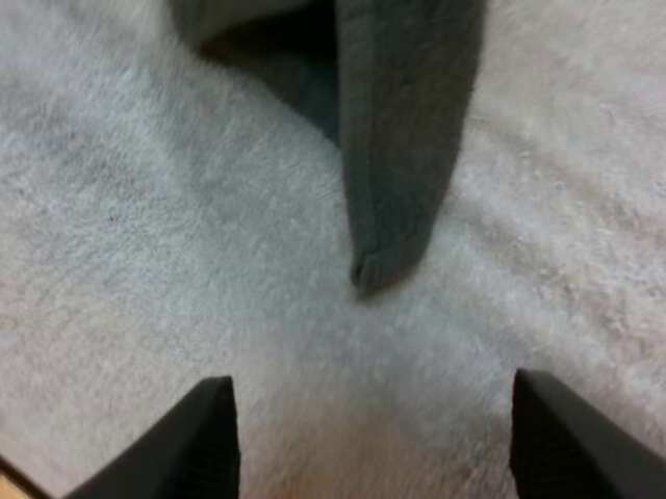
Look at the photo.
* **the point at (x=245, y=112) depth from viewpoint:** 10.4 inches.
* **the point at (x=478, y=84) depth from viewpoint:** 10.7 inches.
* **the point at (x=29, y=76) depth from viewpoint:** 10.5 inches.
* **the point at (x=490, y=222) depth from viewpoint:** 9.9 inches.
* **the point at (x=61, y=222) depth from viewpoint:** 9.6 inches.
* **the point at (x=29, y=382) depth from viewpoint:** 8.8 inches.
